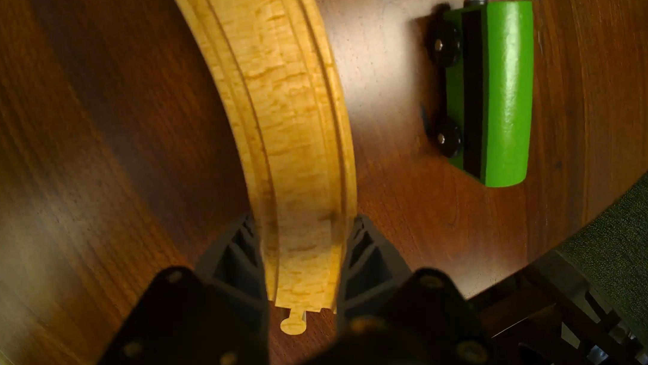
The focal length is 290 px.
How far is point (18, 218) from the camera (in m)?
0.132
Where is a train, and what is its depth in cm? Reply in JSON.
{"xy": [491, 92], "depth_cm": 10.1}
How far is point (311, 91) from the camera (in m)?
0.098
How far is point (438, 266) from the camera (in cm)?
16.7
